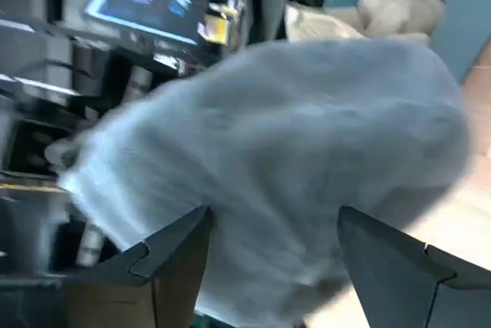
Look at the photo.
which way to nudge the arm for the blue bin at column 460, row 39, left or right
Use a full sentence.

To line up with the blue bin, the gripper must shift right.

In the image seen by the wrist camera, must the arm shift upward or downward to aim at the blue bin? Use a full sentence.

In my own camera frame, to point at the blue bin I have to go up.

